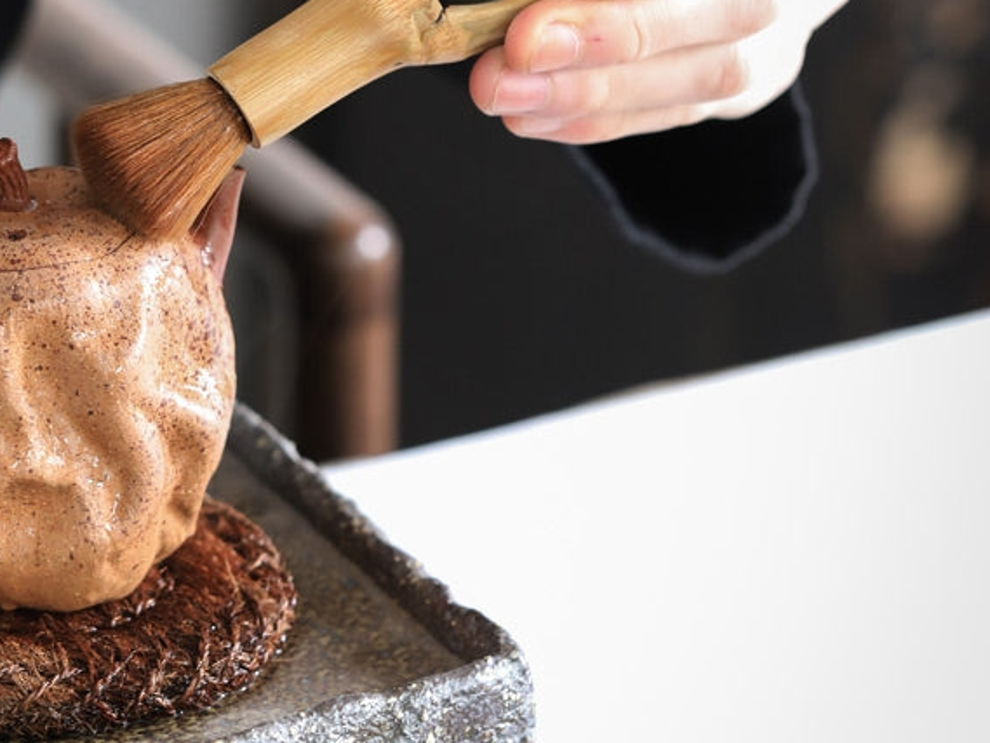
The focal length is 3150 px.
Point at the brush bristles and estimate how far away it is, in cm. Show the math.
Location: (159, 153)
Endpoints: (87, 183), (244, 119)
Size in the image = √((244 − 87)² + (183 − 119)²) = 170 px
True size ≈ 3.4 cm
Depth = focal length × true size / size in the image = 3150 × 3.4 / 170 = 63.0 cm
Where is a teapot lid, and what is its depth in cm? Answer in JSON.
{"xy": [6, 218], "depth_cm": 64.2}
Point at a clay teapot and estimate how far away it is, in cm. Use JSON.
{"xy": [35, 383], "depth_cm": 62.9}
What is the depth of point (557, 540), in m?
0.759
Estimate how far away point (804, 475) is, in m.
0.793
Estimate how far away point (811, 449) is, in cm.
80.6
